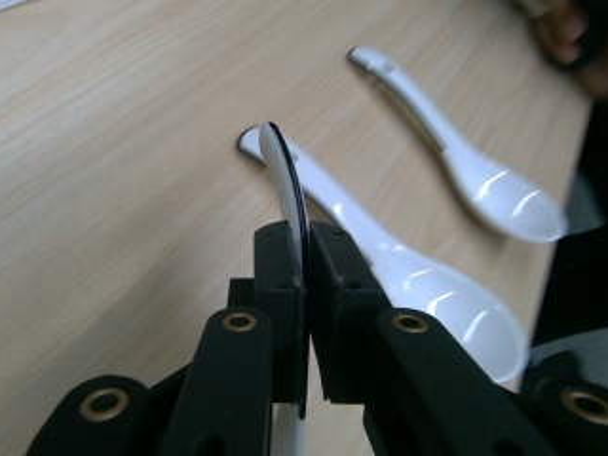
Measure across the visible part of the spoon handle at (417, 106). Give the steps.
True size ≈ 6.8 cm
Endpoints: (359, 46), (452, 143)
Apparent size = √((452 - 359)² + (143 - 46)²) = 134 px
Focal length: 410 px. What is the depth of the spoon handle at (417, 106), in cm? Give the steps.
Distance from the camera = focal length × true size / apparent size = 410 × 6.8 / 134 = 20.8 cm
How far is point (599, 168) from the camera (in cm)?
34.2
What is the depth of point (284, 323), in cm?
7.6
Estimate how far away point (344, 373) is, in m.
0.074
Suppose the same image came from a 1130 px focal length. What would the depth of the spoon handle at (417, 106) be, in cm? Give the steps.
Distance from the camera = focal length × true size / apparent size = 1130 × 6.8 / 134 = 57.3 cm
